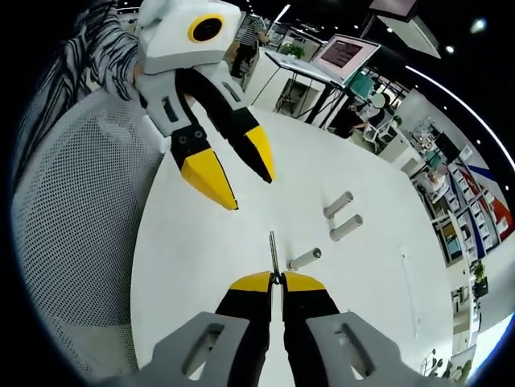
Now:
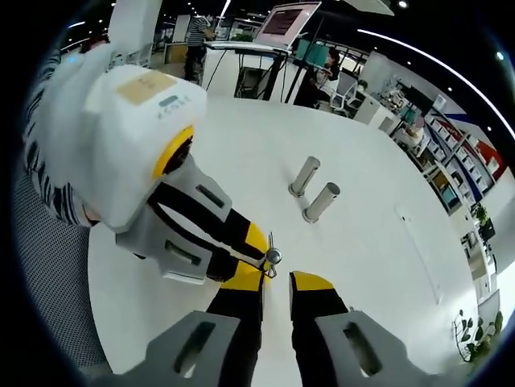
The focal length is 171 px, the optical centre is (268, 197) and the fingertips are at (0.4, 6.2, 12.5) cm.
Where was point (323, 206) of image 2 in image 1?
[348, 231]
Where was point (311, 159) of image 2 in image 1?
[347, 193]
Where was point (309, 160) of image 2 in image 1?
[345, 194]
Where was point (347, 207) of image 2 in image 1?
[363, 236]
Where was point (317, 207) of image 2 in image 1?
[342, 230]
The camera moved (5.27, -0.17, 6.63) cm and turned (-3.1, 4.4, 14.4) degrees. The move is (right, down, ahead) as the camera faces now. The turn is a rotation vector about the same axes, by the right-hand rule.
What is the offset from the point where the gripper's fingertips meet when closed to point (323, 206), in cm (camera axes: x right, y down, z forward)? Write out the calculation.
In image 1: (348, 231)
Lens distortion: too large to triangulate
Estimated depth ≈ 21.0 cm
Right of the camera ≈ 7.1 cm
Down from the camera ≈ 1.2 cm
Offset = (right, down, depth) - fingertips = (7.1, 1.2, 21.0) - (0.4, 6.2, 12.5) = (6.7, -5.0, 8.5) cm
Between the fingers? no
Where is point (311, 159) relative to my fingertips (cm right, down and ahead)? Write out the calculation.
In image 1: (347, 193)
Lens distortion: too large to triangulate
Estimated depth ≈ 21.8 cm
Right of the camera ≈ 5.7 cm
Down from the camera ≈ -5.0 cm
Offset = (right, down, depth) - fingertips = (5.7, -5.0, 21.8) - (0.4, 6.2, 12.5) = (5.3, -11.2, 9.3) cm
Between the fingers? no
